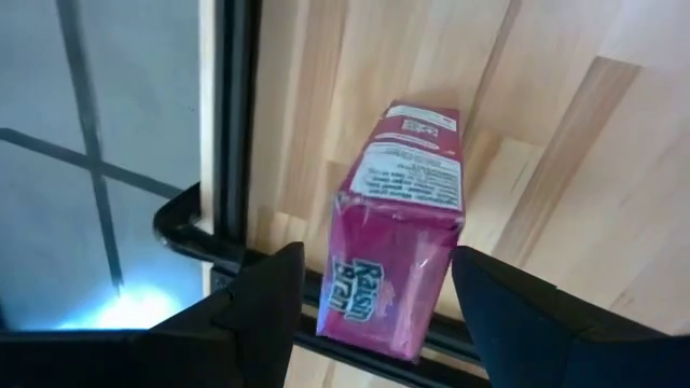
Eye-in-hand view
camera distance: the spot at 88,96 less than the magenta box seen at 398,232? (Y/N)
N.
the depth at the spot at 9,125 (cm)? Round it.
Approx. 145 cm.
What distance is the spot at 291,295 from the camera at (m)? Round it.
Approx. 0.09 m.
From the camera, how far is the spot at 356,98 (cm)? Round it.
Approx. 21 cm.
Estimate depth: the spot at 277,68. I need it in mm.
Approx. 218 mm.
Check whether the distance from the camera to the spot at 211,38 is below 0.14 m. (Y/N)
N.
